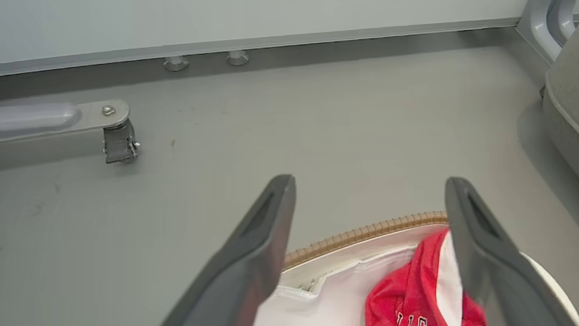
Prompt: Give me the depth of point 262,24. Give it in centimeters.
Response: About 59.8 cm.

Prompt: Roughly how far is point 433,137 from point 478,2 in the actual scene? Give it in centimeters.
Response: About 27.3 cm.

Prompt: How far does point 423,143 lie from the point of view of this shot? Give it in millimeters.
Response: About 581 mm.

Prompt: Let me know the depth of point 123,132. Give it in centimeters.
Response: About 53.2 cm.

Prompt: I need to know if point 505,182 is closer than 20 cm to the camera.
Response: No.

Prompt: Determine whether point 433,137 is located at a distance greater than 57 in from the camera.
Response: No.

